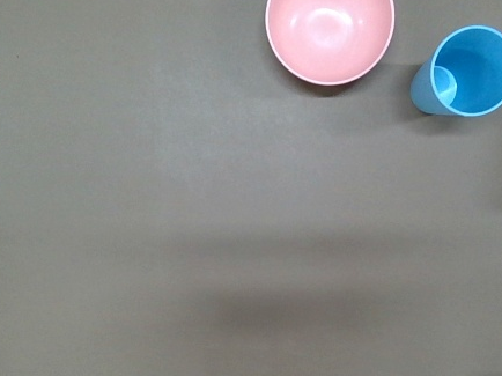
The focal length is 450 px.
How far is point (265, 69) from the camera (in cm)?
52.1
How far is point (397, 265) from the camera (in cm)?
55.2
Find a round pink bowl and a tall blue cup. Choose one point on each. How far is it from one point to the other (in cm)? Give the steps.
Round pink bowl: pixel (330, 15), depth ≈ 49.8 cm
Tall blue cup: pixel (466, 69), depth ≈ 48.8 cm
Offset in the image plane ≈ 16.2 cm
Depth offset = 49.8 − 48.8 = 1.0 cm
Straight-line distance = √(offset in the image plane² + depth offset²) = √(16.2² + 1.0²) = 16.2 cm
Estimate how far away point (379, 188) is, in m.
0.539
